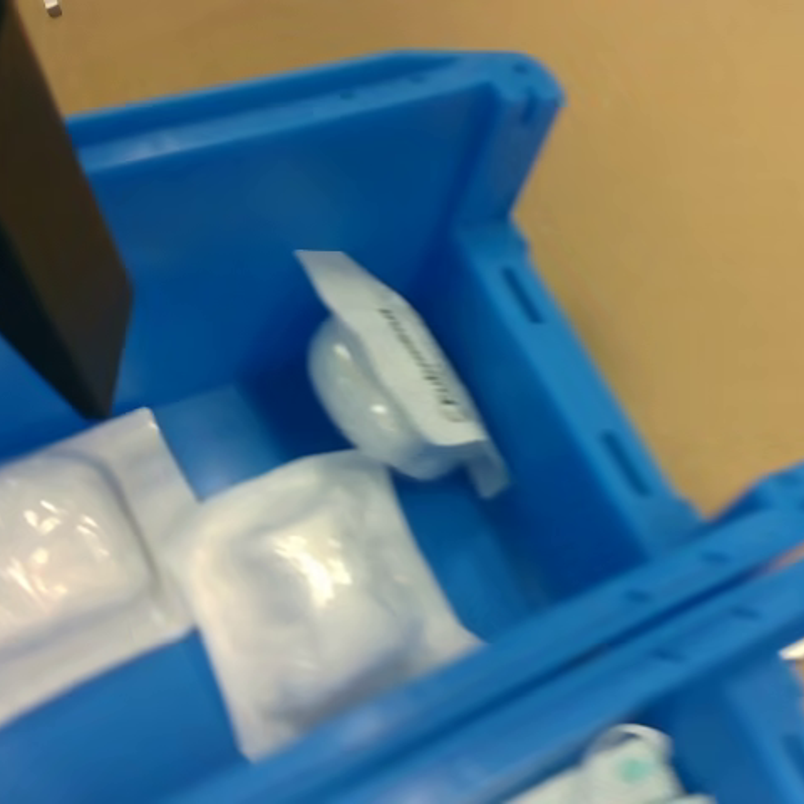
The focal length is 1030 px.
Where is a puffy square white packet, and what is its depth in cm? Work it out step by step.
Position in the image: (319, 603)
Edge pixels: (205, 643), (410, 537)
Size in pixels = √((410 - 205)² + (643 - 537)²) = 231 px
Actual size ≈ 6.6 cm
Depth = focal length × actual size / size in pixels = 1030 × 6.6 / 231 = 29.4 cm
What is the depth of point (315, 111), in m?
0.244
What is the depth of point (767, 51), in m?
0.417
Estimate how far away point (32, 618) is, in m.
0.275
